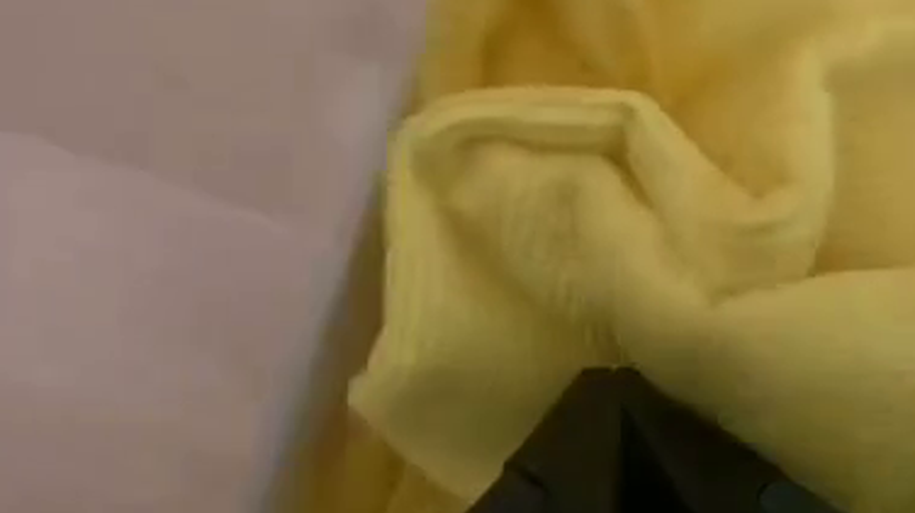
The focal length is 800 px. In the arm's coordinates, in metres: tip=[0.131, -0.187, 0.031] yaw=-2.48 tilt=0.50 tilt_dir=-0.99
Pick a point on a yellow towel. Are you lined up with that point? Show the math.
Yellow towel: at (835, 185)
Where the gripper would land: (591, 390)
Offset right in the picture ≈ 0.028 m
Offset up in the picture ≈ 0.028 m
Picture right, in the arm's axes = (cos(yaw), sin(yaw)) = (cos(-2.48), sin(-2.48)) = (-0.789, -0.614)
Picture up, in the arm's axes = (-sin(yaw), cos(yaw)) = (0.614, -0.789)
Move = offset right × picture right + offset up × picture up = 0.028 × (-0.789, -0.614) + 0.028 × (0.614, -0.789) = (-0.005, -0.039) m
Target = tip + move = (0.131, -0.187) + (-0.005, -0.039) = (0.126, -0.226) m
Length of the move = √((-0.005)² + (-0.039)²) = 0.039 m
Lined up (within 0.02 m)? 0.039 ≥ 0.02, so no
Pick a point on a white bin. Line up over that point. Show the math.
White bin: at (83, 185)
Where the gripper would land: (591, 390)
Offset right in the picture ≈ -0.097 m
Offset up in the picture ≈ 0.037 m
Picture right, in the arm's axes = (cos(yaw), sin(yaw)) = (cos(-2.48), sin(-2.48)) = (-0.789, -0.614)
Picture up, in the arm's axes = (-sin(yaw), cos(yaw)) = (0.614, -0.789)
Move = offset right × picture right + offset up × picture up = -0.097 × (-0.789, -0.614) + 0.037 × (0.614, -0.789) = (0.099, 0.030) m
Target = tip + move = (0.131, -0.187) + (0.099, 0.030) = (0.230, -0.157) m
Length of the move = √(0.099² + 0.030²) = 0.103 m
Lined up to begin with (within 0.02 m)? 0.103 ≥ 0.02, so no
